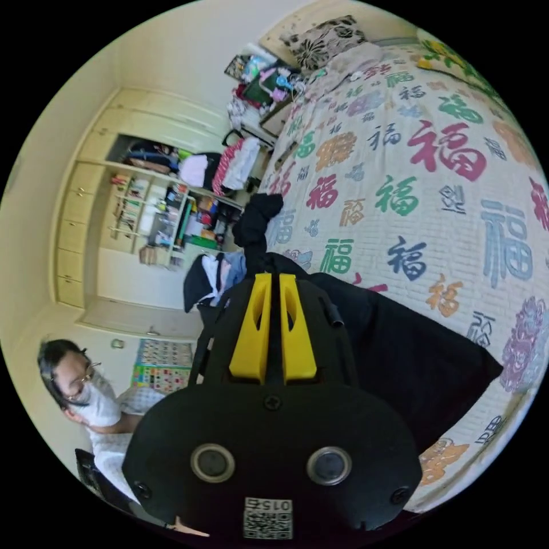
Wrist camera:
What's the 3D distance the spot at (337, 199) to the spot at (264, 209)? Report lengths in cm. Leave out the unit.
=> 32.1
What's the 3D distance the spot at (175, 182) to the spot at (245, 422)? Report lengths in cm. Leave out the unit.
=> 256.6
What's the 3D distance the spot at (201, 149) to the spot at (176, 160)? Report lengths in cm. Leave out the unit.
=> 38.0
